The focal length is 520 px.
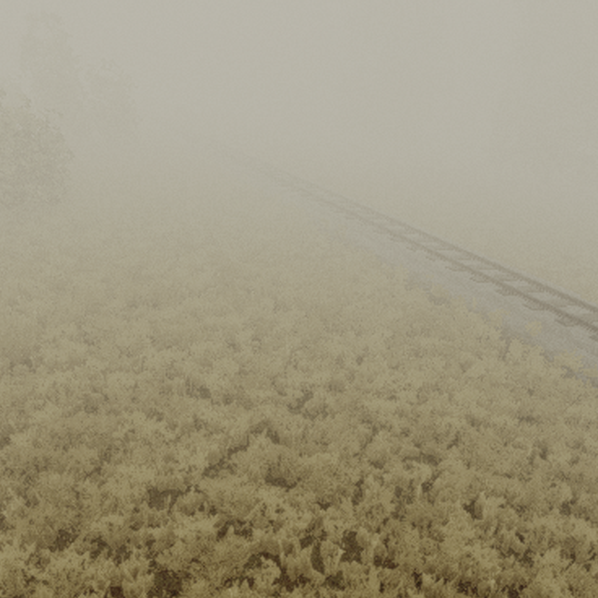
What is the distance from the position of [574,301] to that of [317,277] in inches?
328

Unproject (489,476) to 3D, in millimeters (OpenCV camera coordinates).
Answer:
(3153, 2935, 8030)

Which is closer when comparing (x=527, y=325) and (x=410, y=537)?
(x=410, y=537)

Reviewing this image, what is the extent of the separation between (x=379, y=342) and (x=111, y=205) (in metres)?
14.9

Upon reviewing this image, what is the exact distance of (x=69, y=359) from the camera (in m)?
11.0

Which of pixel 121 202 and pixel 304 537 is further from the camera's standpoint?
pixel 121 202

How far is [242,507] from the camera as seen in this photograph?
7153 mm

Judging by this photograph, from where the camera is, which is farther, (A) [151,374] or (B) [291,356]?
(B) [291,356]

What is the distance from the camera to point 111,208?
22.9 metres

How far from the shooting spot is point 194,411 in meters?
9.41

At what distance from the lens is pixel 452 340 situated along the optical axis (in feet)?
43.2

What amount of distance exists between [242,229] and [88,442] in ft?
46.4

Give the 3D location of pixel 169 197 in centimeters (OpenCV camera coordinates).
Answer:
(-542, -439, 2437)

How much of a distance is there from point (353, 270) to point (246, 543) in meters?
11.8

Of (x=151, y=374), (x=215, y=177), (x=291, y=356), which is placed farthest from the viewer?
(x=215, y=177)

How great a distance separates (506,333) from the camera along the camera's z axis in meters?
13.8

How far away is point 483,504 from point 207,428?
4851 mm

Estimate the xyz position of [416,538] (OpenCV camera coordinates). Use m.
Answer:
(1.58, 3.21, 6.62)

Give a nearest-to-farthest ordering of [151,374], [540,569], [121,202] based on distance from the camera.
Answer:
[540,569] → [151,374] → [121,202]
